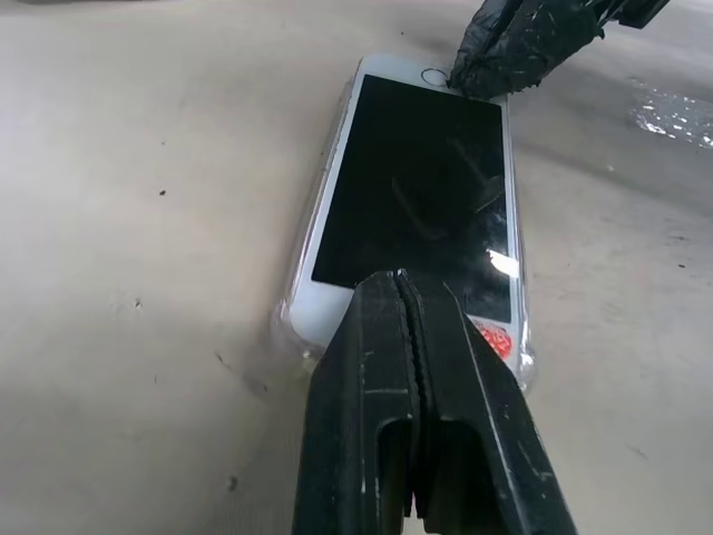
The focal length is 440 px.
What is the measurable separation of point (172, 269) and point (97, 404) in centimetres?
3.5

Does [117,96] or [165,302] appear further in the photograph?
[117,96]

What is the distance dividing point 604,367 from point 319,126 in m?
0.112

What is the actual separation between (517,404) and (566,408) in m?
0.050

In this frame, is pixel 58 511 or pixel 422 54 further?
pixel 422 54

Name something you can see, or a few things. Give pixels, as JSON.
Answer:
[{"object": "clear plastic phone case", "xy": [286, 323]}]

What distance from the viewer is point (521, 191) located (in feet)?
0.481

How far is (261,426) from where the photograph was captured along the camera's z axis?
3.47 inches

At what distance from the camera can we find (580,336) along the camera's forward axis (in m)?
0.115

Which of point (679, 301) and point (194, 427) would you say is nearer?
point (194, 427)

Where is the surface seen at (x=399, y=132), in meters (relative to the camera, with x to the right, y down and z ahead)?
(0.014, -0.044, 0.140)

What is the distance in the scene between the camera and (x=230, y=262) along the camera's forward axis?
11.2cm

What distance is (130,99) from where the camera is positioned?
5.74 inches

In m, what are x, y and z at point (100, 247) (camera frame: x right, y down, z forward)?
(-0.064, -0.005, 0.110)

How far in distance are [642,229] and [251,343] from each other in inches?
5.11

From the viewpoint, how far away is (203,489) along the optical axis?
79mm

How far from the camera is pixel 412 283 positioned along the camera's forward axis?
0.086 meters

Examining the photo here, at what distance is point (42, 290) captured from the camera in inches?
3.96
